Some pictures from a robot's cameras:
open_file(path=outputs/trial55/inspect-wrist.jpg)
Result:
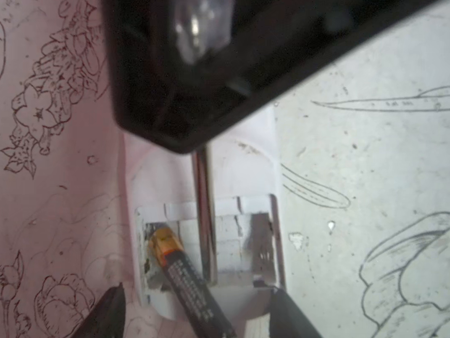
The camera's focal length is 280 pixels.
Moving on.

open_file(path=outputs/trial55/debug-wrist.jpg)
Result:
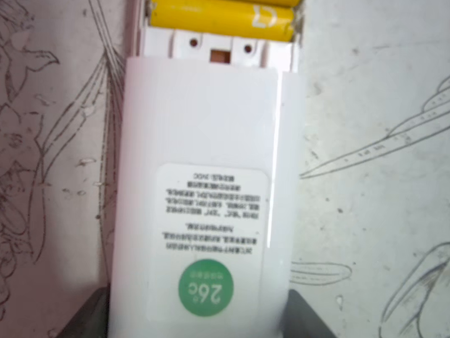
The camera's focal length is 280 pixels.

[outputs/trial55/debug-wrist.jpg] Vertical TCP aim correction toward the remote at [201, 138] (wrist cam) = up
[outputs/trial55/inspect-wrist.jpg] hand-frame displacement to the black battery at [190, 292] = 0.0 cm to the left, 1.1 cm up, 0.2 cm back
